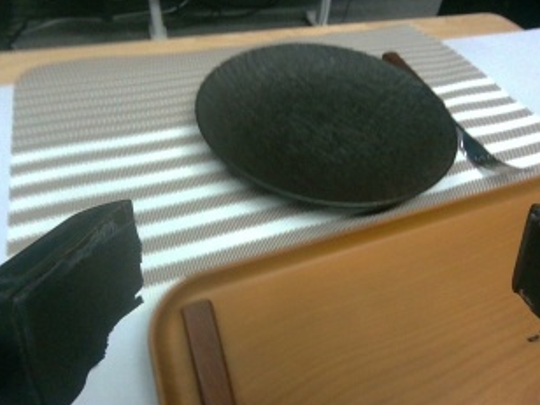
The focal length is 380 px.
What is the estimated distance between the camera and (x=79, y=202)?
0.26 meters

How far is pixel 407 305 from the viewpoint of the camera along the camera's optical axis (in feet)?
0.71

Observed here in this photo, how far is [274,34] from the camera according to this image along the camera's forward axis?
47.3cm

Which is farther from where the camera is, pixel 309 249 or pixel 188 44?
pixel 188 44

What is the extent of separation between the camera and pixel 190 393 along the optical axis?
18.0 centimetres

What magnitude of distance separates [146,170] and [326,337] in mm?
170

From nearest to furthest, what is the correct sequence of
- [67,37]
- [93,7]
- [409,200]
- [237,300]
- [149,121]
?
[237,300]
[409,200]
[149,121]
[93,7]
[67,37]

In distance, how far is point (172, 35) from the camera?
1693 millimetres

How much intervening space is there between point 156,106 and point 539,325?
12.57 inches

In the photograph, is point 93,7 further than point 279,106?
Yes

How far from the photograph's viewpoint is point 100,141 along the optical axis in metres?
0.30

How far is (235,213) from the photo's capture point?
257mm

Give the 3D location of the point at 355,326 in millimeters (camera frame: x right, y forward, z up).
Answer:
(47, 207, -68)

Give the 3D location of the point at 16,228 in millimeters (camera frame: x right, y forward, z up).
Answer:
(-154, 239, -16)

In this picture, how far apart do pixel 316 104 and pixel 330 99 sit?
16 mm

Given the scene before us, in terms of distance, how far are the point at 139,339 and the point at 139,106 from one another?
0.20 metres

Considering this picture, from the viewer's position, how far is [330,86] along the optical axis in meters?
0.34

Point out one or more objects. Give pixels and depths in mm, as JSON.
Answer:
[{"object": "small brown bar", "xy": [209, 355], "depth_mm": 185}]
